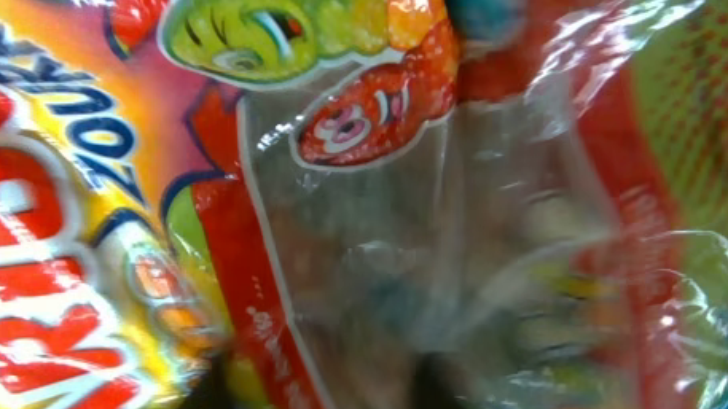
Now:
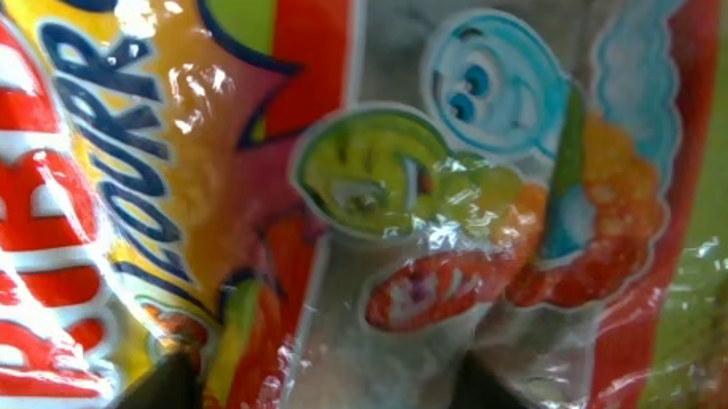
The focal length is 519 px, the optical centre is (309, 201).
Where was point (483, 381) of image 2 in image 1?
on the gripper
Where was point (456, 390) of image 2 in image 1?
on the gripper
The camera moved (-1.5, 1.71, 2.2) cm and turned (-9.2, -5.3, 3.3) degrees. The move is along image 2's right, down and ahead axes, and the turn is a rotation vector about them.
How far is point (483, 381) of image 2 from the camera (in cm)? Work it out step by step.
Match in image 1: it moves with the camera, so can't triangulate
Depth by eye ≈ 7.7 cm
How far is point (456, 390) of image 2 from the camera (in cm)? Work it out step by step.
Match in image 1: it moves with the camera, so can't triangulate
Depth by eye ≈ 8.2 cm
